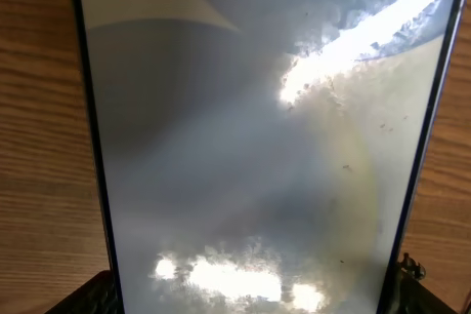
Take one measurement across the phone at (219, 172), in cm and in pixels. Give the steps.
Actual size: about 7.9 cm
Edges: (97, 172), (419, 172)
Size in pixels = 419 - 97 = 322 px
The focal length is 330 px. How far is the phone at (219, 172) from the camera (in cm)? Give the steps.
Distance from the camera = focal length * actual size / size in pixels = 330 * 7.9 / 322 = 8.1 cm
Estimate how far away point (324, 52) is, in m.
0.07
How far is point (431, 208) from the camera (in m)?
0.25
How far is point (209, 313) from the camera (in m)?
0.10
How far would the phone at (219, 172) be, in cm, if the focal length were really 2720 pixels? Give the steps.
Distance from the camera = focal length * actual size / size in pixels = 2720 * 7.9 / 322 = 66.7 cm
